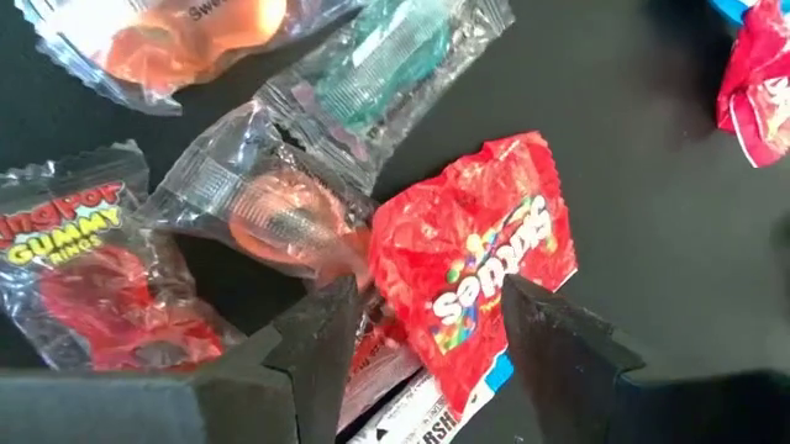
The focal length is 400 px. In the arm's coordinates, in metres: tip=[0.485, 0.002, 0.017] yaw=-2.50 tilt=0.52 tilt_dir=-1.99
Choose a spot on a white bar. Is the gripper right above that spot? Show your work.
White bar: pixel (407, 419)
Going straight down, the gripper lands at: (420, 288)
Offset right in the image ≈ 0.000 m
Offset up in the image ≈ -0.046 m
Image right, in the arm's axes = (cos(yaw), sin(yaw)) = (cos(-2.50), sin(-2.50)) = (-0.801, -0.598)
Image up, in the arm's axes = (-sin(yaw), cos(yaw)) = (0.598, -0.801)
Move = offset right · image right + offset up · image up = 0.000 · (-0.801, -0.598) + (-0.046) · (0.598, -0.801) = (-0.028, 0.037) m
Goal = tip + move = (0.485, 0.002) + (-0.028, 0.037) = (0.457, 0.039) m
Distance to move = √((-0.028)² + 0.037²) = 0.046 m
Lined up (within 0.02 m)? 0.046 ≥ 0.02, so no
